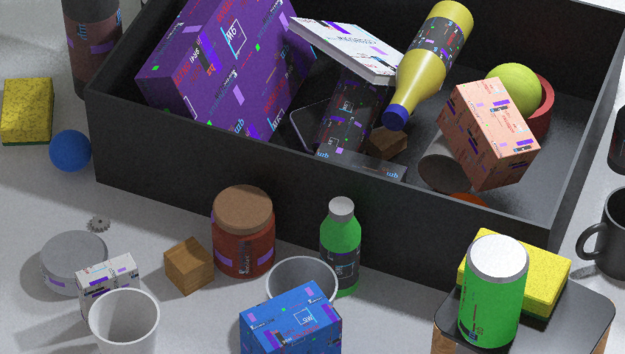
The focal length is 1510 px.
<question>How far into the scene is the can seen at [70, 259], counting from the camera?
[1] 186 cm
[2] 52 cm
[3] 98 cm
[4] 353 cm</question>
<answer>1</answer>
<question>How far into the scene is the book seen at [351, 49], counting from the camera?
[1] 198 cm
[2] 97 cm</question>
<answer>1</answer>
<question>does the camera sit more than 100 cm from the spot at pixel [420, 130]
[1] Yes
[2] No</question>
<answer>1</answer>
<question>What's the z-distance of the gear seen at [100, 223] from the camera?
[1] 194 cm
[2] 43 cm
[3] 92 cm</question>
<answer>1</answer>
